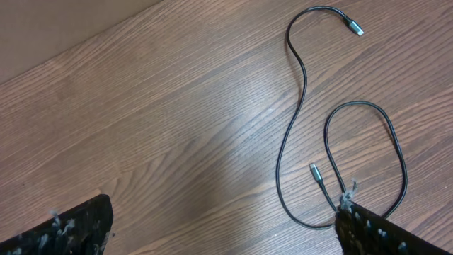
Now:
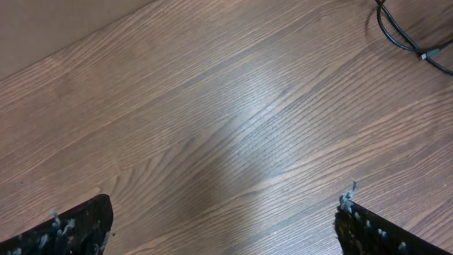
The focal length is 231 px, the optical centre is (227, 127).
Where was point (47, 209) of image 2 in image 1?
[48, 211]
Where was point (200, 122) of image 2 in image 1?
[201, 125]
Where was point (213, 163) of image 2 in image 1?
[213, 166]
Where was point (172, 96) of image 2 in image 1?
[173, 99]
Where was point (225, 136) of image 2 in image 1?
[225, 138]
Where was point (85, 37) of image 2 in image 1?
[87, 40]
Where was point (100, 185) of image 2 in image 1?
[100, 187]
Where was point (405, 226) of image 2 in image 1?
[406, 228]
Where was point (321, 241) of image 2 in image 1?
[322, 243]
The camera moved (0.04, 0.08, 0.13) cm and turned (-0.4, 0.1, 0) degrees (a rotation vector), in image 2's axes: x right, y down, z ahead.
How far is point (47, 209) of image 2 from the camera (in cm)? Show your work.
Match in image 1: (48, 211)
Lens distortion: small
Corrected for the turn = (48, 211) rotated by (0.4, -0.1, 0) degrees = (48, 209)
Shift in x = 48 - 47 = 1 px, too small to triangulate
Depth by eye ≈ 39.6 cm
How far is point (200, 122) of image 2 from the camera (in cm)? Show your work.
Match in image 1: (201, 125)
Lens distortion: small
Corrected for the turn = (201, 125) rotated by (0.4, -0.1, 0) degrees = (201, 123)
Shift in x = 201 - 200 = 1 px, too small to triangulate
Depth by eye ≈ 39.7 cm
